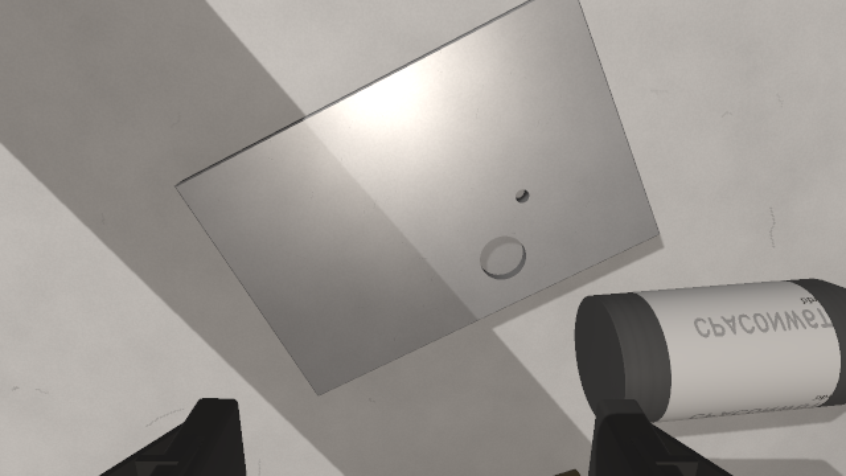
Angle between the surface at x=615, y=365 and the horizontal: 90°
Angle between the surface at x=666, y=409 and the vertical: 72°
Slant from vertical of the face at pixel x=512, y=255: 90°
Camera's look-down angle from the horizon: 70°
